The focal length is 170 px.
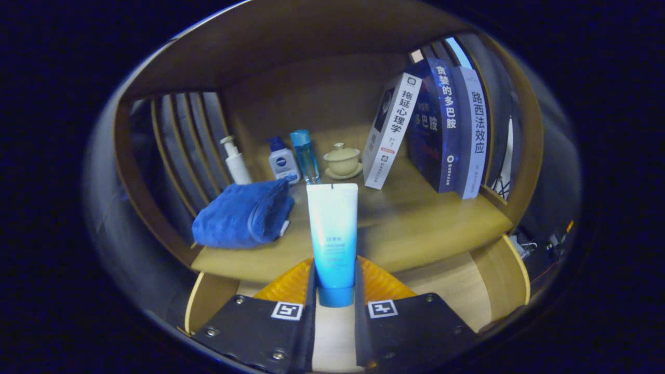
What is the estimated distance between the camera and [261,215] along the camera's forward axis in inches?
8.72

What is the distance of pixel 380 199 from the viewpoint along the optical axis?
0.280 metres

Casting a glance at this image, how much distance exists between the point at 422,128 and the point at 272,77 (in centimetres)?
38.7

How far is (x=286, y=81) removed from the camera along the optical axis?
12.86 inches

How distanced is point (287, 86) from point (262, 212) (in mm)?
361

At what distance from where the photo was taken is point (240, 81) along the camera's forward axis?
30.8 centimetres

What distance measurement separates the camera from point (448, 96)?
16.0cm

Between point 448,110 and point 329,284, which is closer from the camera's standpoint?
point 329,284

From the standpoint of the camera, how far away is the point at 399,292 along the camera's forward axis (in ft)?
0.264

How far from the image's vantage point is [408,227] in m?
0.208

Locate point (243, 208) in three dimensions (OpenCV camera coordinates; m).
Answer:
(-0.134, 0.025, 0.223)

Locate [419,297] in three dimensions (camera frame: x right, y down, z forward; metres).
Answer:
(0.045, 0.063, 0.066)

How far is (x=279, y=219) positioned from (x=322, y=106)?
0.324m

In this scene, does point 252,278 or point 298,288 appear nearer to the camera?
point 298,288

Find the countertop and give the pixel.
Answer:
(436, 228)

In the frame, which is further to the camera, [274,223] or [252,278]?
[274,223]

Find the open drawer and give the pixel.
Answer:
(511, 270)

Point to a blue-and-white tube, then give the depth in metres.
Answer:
(333, 239), 0.121 metres

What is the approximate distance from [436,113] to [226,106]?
0.510 m

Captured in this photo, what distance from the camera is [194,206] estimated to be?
258mm
